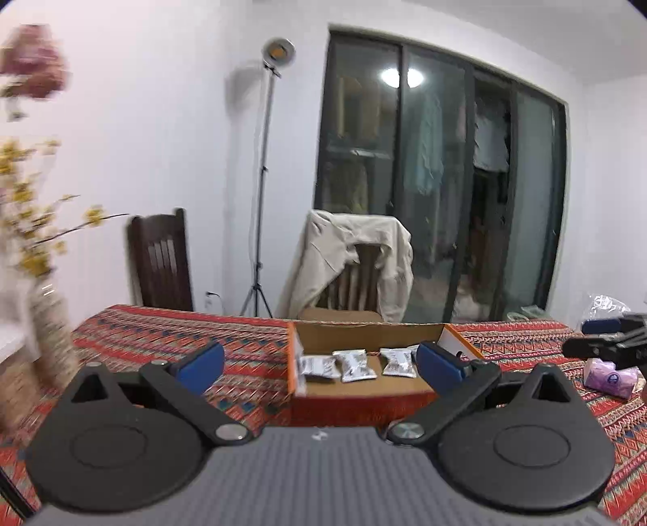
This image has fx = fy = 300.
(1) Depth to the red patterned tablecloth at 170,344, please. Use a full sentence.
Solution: Relative to the camera, the red patterned tablecloth at 170,344 sits at a depth of 0.55 metres.
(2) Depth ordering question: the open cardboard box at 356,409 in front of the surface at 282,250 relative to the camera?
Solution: Yes
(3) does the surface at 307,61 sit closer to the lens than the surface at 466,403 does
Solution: No
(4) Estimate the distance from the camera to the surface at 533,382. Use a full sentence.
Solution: In camera coordinates, the surface at 533,382 has a depth of 0.07 metres.
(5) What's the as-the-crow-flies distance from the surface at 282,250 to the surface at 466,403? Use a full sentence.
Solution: The segment joining the surface at 282,250 and the surface at 466,403 has a length of 1.95 metres.
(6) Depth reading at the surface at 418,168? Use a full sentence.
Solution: Looking through the camera, the surface at 418,168 is about 2.18 metres away.
